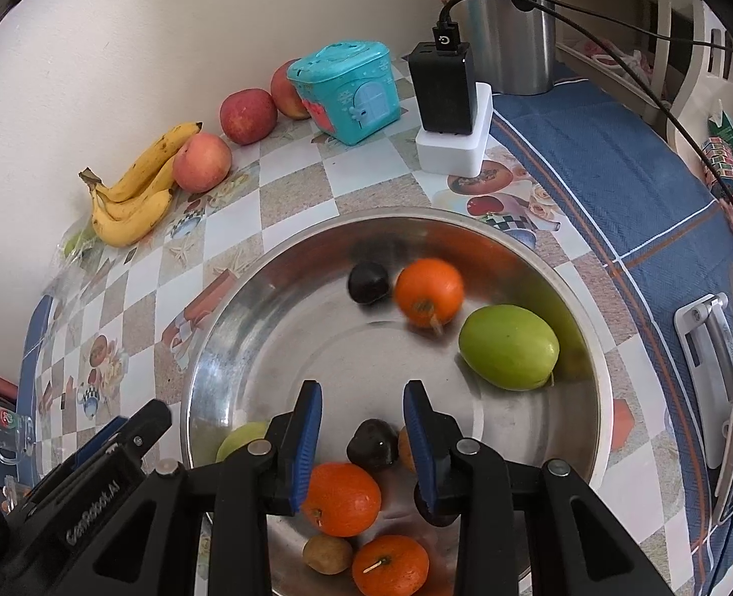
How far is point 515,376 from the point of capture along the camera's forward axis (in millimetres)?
122

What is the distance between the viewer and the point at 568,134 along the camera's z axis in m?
0.209

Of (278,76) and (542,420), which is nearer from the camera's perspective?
(542,420)

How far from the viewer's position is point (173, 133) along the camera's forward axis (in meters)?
0.293

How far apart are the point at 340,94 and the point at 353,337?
0.637ft

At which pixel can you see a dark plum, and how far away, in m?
[369,283], 0.175 m

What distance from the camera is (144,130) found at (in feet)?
1.053

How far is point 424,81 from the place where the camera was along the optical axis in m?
0.162

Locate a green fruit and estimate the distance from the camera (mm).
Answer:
(510,347), 123 mm

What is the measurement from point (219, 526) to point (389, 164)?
25.7 centimetres

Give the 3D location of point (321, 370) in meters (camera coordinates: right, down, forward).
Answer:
(-0.027, 0.043, 0.179)

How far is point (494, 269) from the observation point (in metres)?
0.157

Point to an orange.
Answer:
[427, 293]

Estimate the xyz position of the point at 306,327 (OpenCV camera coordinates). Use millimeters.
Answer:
(-38, 19, 192)

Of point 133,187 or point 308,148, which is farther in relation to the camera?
point 133,187

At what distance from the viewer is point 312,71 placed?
0.200 meters

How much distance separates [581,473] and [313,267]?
0.616ft

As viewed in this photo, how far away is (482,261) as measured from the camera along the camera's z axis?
6.29 inches

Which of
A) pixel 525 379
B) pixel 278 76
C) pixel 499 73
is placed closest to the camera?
pixel 525 379

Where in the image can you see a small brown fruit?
(326,552)

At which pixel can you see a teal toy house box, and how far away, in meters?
(345, 93), 0.214 meters

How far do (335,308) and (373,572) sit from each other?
0.151 m

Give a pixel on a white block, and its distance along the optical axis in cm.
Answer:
[450,156], 20.4 cm
